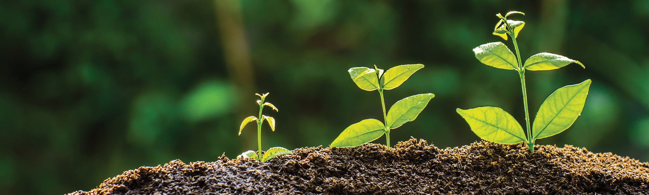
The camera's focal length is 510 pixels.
- camera-to-spot at pixel x=544, y=61 distance: 307 mm
- depth at the green leaf near x=493, y=124: 319 mm
- the plant stem near x=523, y=86 depth estimate: 320 mm
- real distance the plant stem near x=523, y=86 to the spot at pixel x=544, y=61: 21 mm
- lens-to-spot at pixel x=377, y=162 distance: 311 mm
- depth of the spot at pixel x=501, y=134: 319 mm
- measured depth of the spot at pixel x=563, y=107: 322 mm
